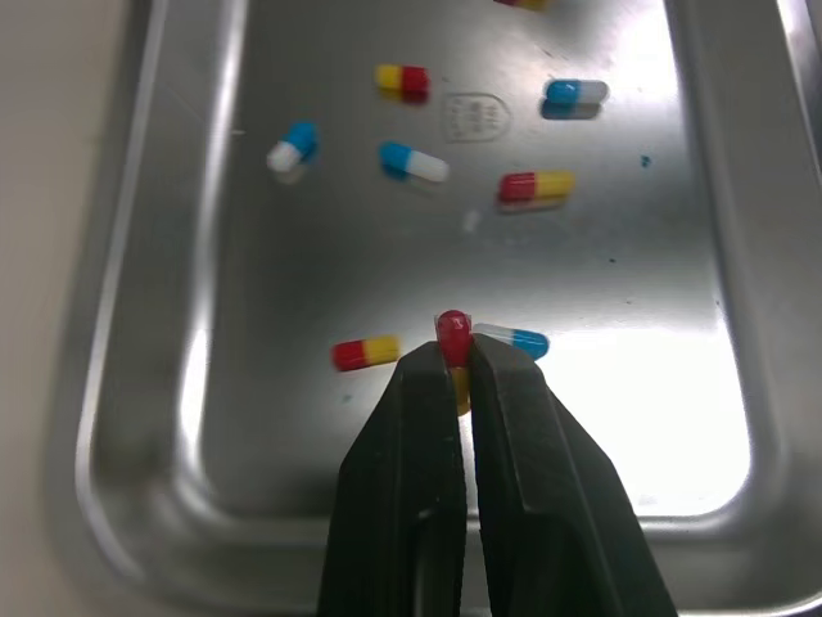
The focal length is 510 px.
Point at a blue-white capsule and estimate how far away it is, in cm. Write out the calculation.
Position in the image: (563, 93)
Edges: (546, 93), (608, 93)
Size in pixels = 608 − 546 = 62 px
True size ≈ 2.0 cm
Distance from the camera = focal length × true size / size in pixels = 510 × 2.0 / 62 = 16.5 cm
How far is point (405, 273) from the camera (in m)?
0.153
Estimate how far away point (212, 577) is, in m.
0.116
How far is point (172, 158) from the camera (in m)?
0.154
